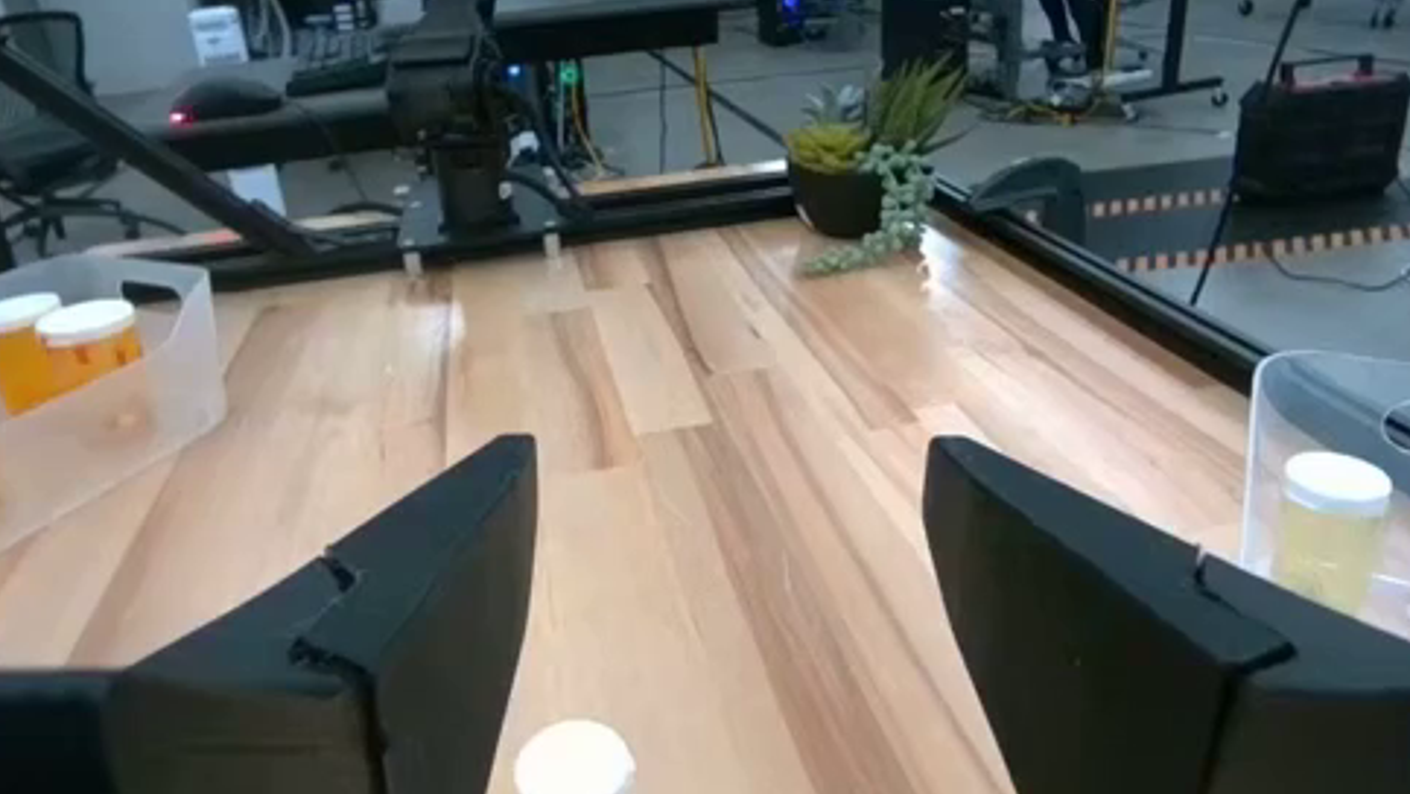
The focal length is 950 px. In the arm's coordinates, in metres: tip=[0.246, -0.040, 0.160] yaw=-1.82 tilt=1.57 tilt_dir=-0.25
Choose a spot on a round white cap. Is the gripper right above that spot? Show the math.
Round white cap: at (1338, 483)
Going straight down, the gripper lands: below the image
Offset right in the image ≈ 0.189 m
Offset up in the image ≈ 0.151 m
Image right, in the arm's axes = (cos(yaw), sin(yaw)) = (cos(-1.82), sin(-1.82)) = (-0.247, -0.969)
Image up, in the arm's axes = (-sin(yaw), cos(yaw)) = (0.969, -0.247)
Move = offset right × image right + offset up × image up = 0.189 × (-0.247, -0.969) + 0.151 × (0.969, -0.247) = (0.100, -0.220) m
Goal = tip + move = (0.246, -0.040) + (0.100, -0.220) = (0.346, -0.260) m
Distance to move = √(0.100² + (-0.220)²) = 0.242 m
Lined up (within 0.02 m)? 0.242 ≥ 0.02, so no
